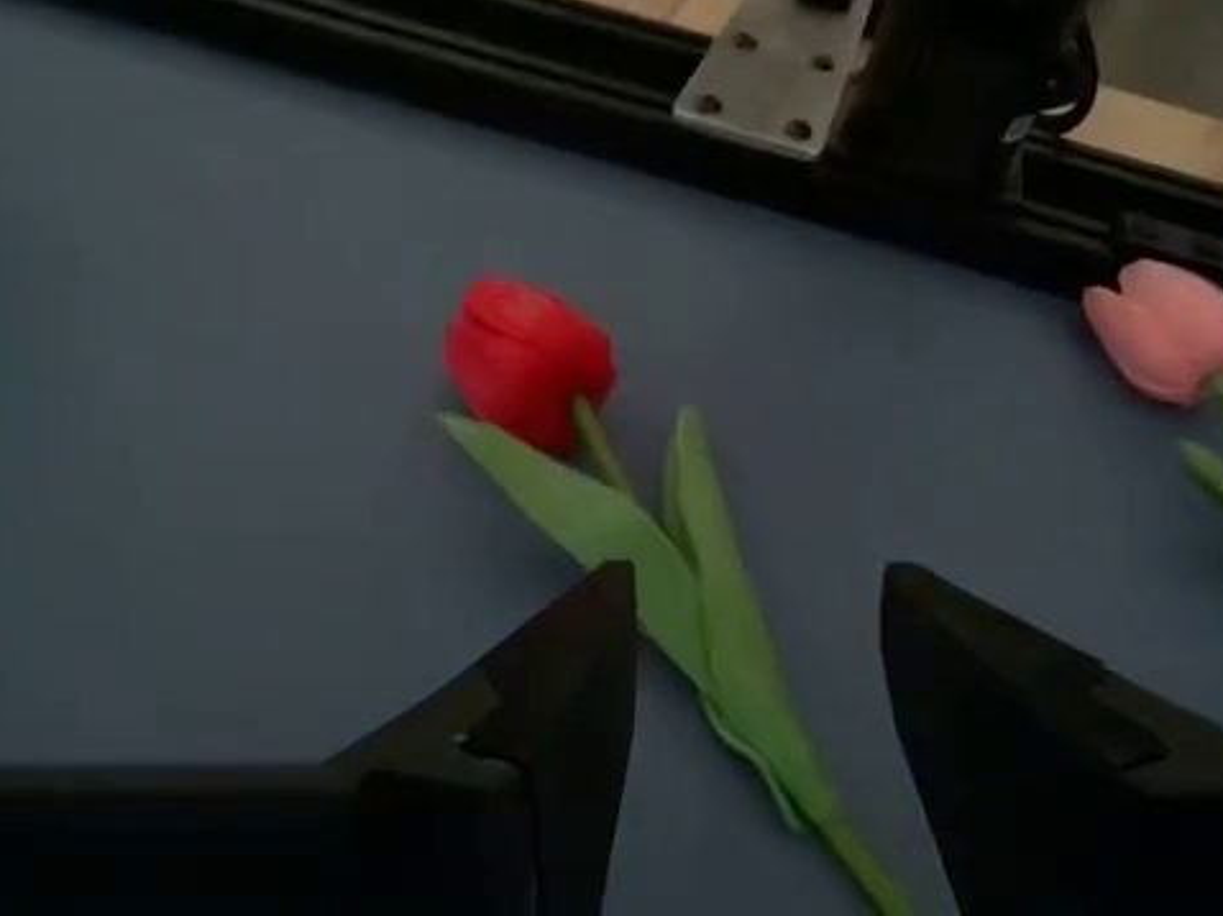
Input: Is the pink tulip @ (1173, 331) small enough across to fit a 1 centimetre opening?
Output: No.
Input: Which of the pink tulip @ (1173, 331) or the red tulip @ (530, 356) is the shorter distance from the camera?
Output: The red tulip.
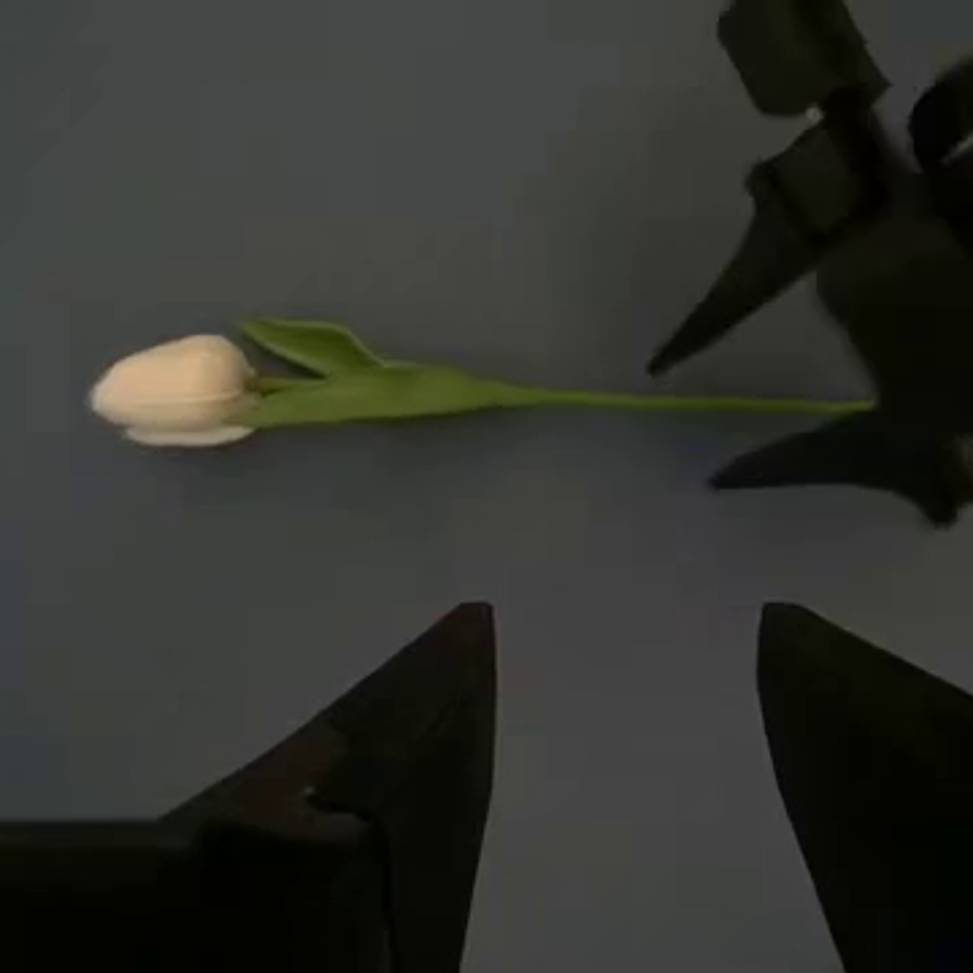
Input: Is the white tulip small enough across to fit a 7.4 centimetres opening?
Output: Yes.
